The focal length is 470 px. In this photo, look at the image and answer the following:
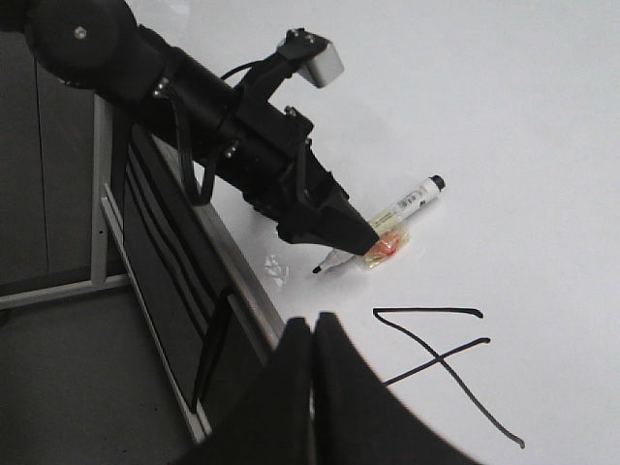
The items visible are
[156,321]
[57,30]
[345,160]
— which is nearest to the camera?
[57,30]

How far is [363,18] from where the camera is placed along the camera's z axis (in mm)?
536

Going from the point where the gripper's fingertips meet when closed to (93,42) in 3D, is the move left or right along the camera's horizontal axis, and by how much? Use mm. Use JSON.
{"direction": "left", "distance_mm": 116}

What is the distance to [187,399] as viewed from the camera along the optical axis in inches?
29.18

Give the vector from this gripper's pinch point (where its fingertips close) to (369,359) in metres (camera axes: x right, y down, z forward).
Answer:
(0.042, 0.073, 0.246)

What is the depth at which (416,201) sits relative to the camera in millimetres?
381

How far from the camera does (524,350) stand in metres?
0.328

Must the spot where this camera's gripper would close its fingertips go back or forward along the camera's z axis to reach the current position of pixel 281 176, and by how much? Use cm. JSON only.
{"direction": "forward", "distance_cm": 18.9}

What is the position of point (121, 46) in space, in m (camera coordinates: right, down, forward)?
(-0.103, -0.094, 0.255)

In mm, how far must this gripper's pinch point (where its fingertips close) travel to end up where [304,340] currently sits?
21

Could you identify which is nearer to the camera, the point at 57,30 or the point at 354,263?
the point at 57,30

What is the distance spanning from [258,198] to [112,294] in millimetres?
1167

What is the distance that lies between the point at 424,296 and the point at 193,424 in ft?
1.668

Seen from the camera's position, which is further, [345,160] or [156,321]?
[156,321]

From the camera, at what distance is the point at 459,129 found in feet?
1.393

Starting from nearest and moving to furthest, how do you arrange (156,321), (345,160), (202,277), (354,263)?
(354,263), (345,160), (202,277), (156,321)

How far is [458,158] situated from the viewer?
1.354 feet

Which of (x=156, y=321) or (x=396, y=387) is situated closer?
(x=396, y=387)

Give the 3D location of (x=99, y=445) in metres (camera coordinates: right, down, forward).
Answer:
(-0.489, 0.507, 1.089)

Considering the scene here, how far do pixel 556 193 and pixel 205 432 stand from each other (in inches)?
23.07

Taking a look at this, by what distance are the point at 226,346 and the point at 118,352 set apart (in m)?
0.757

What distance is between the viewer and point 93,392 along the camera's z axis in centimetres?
116.9

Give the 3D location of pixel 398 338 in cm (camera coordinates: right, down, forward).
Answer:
(6.4, 8.9, 36.3)

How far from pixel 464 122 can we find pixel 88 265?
3.720ft

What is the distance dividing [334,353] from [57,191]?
44.75 inches

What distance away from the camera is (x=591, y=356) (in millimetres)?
312

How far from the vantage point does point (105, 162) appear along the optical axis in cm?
102.2
